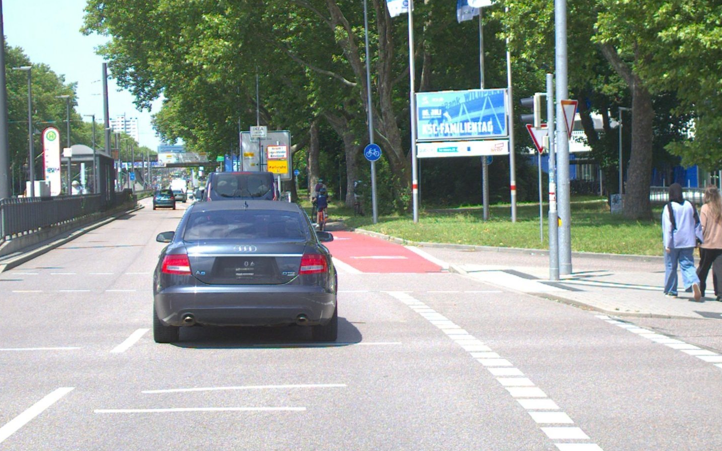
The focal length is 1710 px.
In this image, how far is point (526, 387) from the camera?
43.0 ft

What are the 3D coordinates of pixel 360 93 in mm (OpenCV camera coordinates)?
(-5, -5732, 74806)

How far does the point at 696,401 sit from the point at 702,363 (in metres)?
2.65

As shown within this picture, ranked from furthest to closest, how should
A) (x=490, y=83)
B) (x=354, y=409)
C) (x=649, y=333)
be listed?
(x=490, y=83) > (x=649, y=333) > (x=354, y=409)

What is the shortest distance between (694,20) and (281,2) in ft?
97.9

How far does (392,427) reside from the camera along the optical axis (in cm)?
1097

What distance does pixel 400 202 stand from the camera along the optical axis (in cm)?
6639

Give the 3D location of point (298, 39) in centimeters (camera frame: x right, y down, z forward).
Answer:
(-276, -819, 7578)

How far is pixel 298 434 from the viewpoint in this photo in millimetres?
10574

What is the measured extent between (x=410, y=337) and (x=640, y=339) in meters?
2.35

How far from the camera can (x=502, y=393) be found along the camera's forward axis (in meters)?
12.7

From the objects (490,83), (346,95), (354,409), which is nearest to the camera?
(354,409)

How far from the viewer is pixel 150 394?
1277 centimetres

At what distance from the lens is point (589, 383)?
13356mm

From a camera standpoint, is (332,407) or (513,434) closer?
(513,434)

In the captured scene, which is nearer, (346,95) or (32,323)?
(32,323)

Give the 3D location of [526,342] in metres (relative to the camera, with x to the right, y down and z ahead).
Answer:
(1.64, 1.16, 17.08)

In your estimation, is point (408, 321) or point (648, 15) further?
point (648, 15)

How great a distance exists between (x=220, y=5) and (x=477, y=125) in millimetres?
16531

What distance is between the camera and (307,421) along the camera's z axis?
1119 centimetres

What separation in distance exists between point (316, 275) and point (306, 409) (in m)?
4.38

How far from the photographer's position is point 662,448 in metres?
10.1

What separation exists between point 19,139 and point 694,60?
55.2 ft
